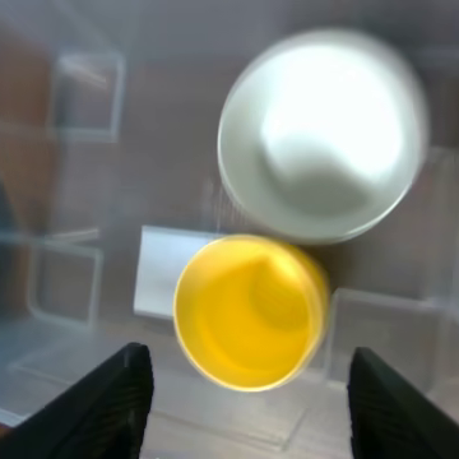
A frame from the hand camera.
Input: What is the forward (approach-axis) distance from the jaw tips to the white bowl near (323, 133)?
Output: Approx. 0.188m.
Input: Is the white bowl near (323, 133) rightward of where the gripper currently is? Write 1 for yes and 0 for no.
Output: 1
